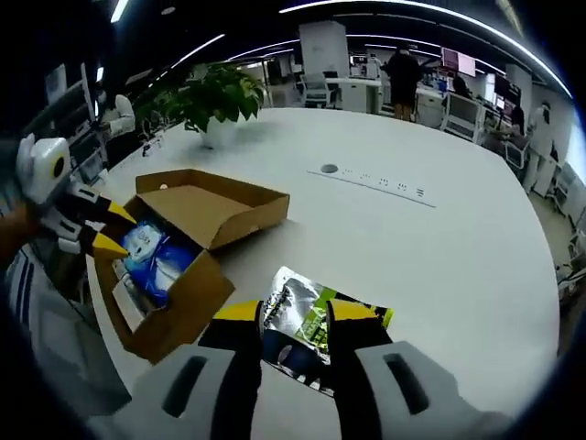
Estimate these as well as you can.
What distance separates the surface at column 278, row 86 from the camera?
444 cm.
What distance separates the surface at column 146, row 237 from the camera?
28 cm.
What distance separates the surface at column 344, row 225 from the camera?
30 cm.
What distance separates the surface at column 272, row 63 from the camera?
436 cm.
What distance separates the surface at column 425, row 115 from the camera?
193 cm.
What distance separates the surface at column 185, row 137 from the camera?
94 cm.
